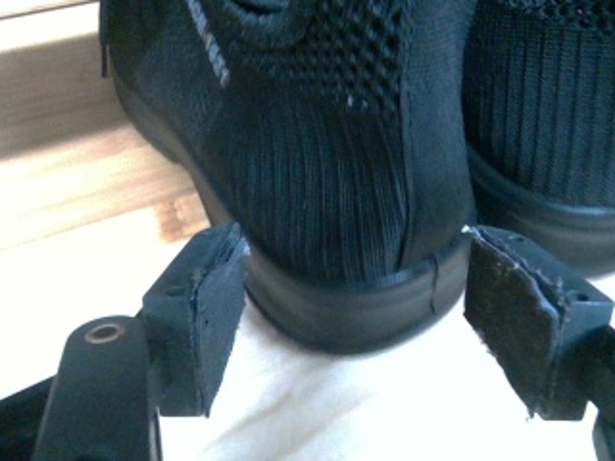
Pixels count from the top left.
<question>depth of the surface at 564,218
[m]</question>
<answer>Roughly 0.148m from the viewpoint.</answer>
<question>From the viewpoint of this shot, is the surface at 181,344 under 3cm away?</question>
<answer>No.</answer>
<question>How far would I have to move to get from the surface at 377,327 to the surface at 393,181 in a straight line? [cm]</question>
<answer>Roughly 5.5cm in a straight line.</answer>
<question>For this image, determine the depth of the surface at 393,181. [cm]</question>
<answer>The depth is 11.5cm.</answer>
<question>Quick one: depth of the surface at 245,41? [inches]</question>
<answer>Roughly 5.0in.</answer>
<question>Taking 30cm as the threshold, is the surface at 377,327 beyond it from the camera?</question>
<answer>No.</answer>
